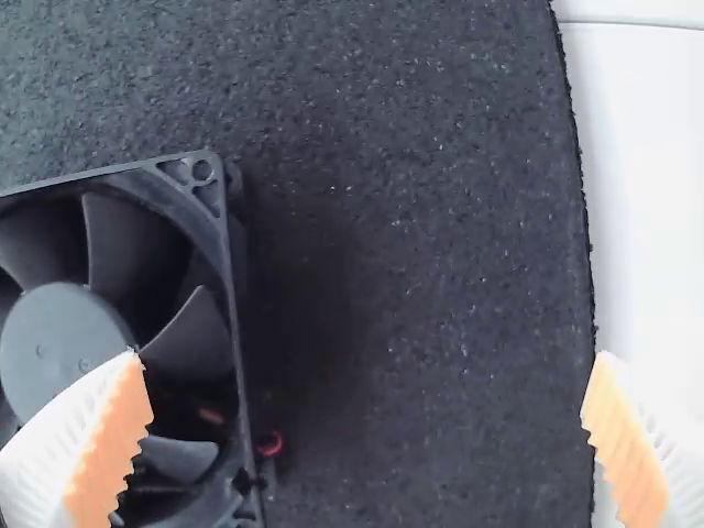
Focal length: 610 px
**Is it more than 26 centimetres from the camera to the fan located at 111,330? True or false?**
false

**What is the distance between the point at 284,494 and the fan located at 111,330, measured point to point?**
roughly 7.3 centimetres

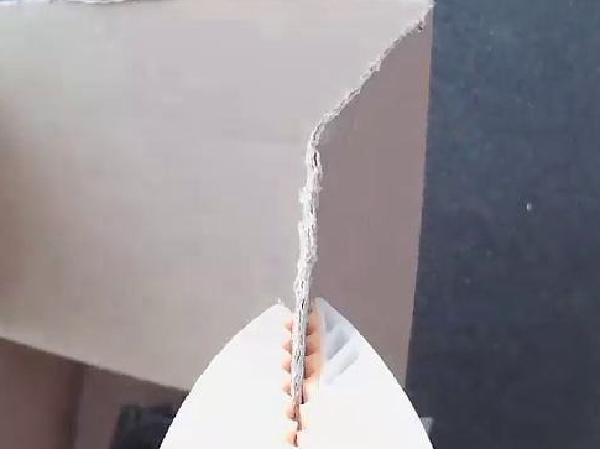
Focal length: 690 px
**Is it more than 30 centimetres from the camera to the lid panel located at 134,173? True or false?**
false

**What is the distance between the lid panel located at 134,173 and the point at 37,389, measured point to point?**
roughly 12.9 centimetres

